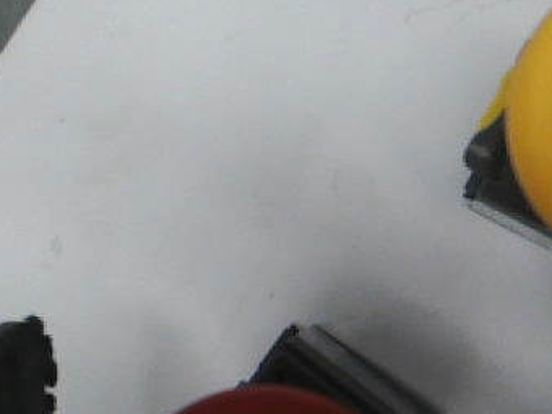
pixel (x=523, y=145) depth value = 91 mm
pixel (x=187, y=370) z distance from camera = 171 mm
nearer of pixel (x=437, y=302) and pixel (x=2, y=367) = pixel (x=2, y=367)
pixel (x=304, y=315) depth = 168 mm
